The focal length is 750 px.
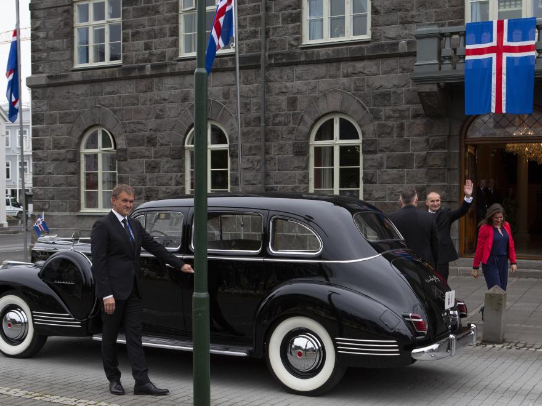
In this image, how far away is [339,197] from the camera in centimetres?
767

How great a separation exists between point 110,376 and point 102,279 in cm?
90

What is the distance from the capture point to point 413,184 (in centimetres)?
1602

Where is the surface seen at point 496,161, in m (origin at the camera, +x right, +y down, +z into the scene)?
(6.05, -1.12, 20.03)

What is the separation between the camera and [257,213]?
734 centimetres

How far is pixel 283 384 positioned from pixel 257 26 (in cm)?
1253

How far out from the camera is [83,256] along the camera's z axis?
7868mm

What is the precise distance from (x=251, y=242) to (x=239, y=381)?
1337 mm

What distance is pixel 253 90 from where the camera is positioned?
1785 cm

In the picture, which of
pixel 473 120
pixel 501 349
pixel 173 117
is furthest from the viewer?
pixel 173 117

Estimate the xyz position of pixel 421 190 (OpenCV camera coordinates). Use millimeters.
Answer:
(3224, -270, 15974)

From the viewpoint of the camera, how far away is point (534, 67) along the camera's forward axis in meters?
14.0

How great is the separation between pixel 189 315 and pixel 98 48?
1467 cm

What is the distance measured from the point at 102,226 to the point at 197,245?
5.27ft

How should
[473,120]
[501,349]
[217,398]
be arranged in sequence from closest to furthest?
[217,398] < [501,349] < [473,120]

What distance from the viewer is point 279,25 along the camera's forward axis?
17.6m

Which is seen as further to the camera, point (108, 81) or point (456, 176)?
point (108, 81)

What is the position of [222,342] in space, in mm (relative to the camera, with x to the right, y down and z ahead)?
(-464, 1339, 7176)

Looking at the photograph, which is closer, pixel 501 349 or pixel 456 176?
pixel 501 349

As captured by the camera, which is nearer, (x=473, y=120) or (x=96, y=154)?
(x=473, y=120)

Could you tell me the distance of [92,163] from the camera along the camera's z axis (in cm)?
2071

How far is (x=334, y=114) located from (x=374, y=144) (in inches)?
50.4

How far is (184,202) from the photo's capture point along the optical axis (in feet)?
25.6
